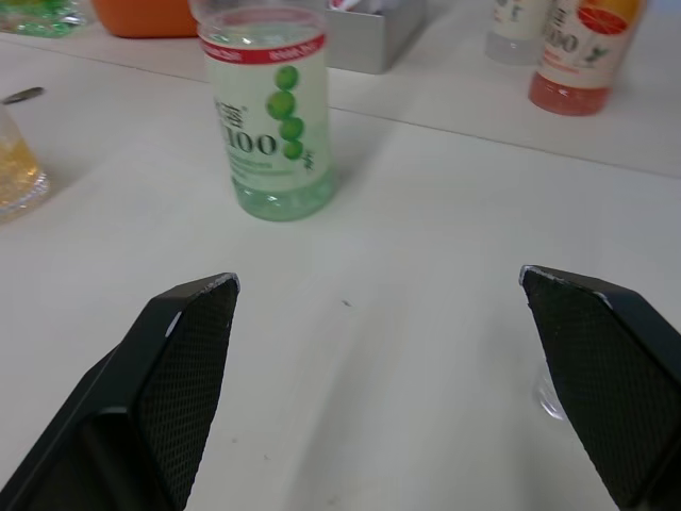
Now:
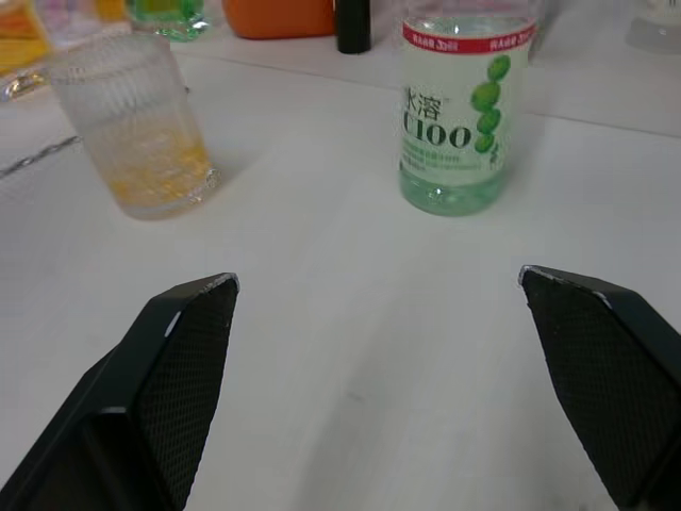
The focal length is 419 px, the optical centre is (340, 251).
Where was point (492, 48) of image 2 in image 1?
[273, 59]
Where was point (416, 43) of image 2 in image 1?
[208, 52]
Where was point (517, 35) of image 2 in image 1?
[298, 47]
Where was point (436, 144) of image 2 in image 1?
[247, 151]
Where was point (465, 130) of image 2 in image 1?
[269, 137]
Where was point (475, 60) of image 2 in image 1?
[259, 70]
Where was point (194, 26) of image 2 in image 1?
[62, 21]
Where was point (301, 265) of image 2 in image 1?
[117, 276]
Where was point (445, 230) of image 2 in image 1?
[269, 236]
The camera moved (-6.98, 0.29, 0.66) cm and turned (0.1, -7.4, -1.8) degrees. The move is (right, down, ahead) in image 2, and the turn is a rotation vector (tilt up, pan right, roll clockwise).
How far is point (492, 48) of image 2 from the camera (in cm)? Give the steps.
In image 1: (273, 59)
Lens distortion: small
Corrected for the turn = (273, 59) rotated by (-0.1, 7.4, 1.8) degrees = (334, 61)
Disparity in x = 334 - 492 = -158 px
Pixels from centre = 334 - 340 = -6 px
Depth = (focal length * move right - pixels from centre * move ahead) / disparity = (419 * (-6.98) - (-6) * 0.66) / (-158) = (-2924.62 - (-3.96)) / (-158) = -2920.66 / (-158) = 18.5 cm
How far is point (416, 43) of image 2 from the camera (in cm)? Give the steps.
In image 1: (208, 52)
Lens distortion: small
Corrected for the turn = (208, 52) rotated by (-0.1, 7.4, 1.8) degrees = (272, 56)
Disparity in x = 272 - 416 = -144 px
Pixels from centre = 272 - 340 = -68 px
Depth = (focal length * move right - pixels from centre * move ahead) / disparity = (419 * (-6.98) - (-68) * 0.66) / (-144) = (-2924.62 - (-44.88)) / (-144) = -2879.74 / (-144) = 20.0 cm
